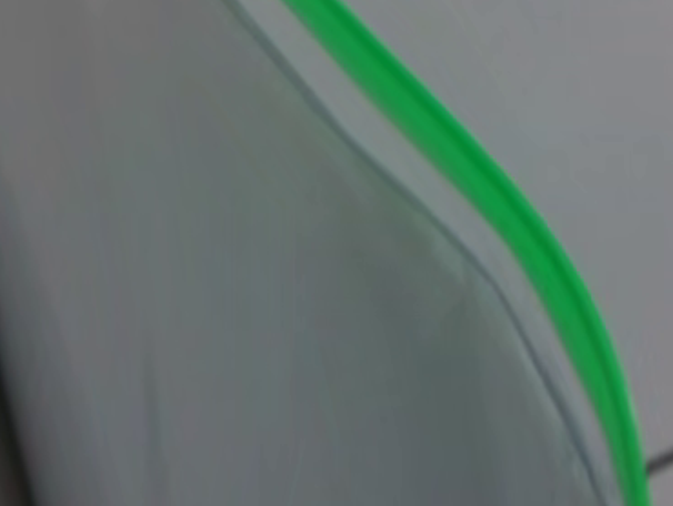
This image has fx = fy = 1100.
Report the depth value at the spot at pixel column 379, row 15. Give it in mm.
506 mm
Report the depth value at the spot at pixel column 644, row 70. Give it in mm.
459 mm
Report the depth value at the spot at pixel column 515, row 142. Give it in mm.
457 mm
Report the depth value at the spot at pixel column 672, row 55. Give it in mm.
460 mm
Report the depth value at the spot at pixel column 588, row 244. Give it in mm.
433 mm
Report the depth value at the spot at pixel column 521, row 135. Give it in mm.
458 mm
